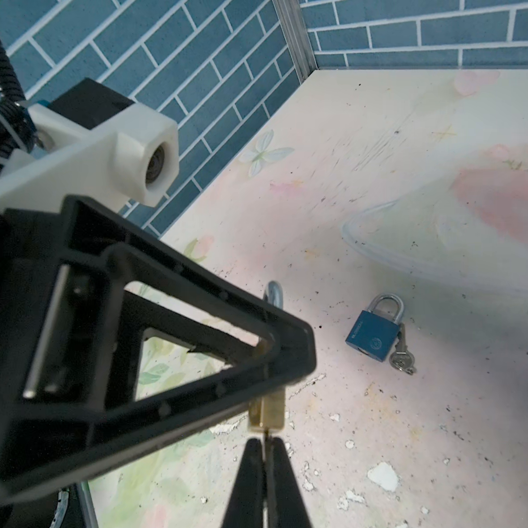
If the image gets a direction arrow showing which way the blue padlock must move to reach the gripper, does it point right or left? left
Would turning the camera right swing it away from or toward the blue padlock? toward
